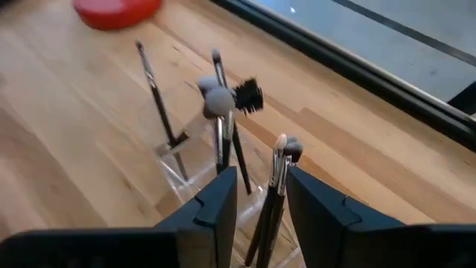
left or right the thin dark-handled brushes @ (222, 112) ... Left
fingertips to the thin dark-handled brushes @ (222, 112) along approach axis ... 6 centimetres
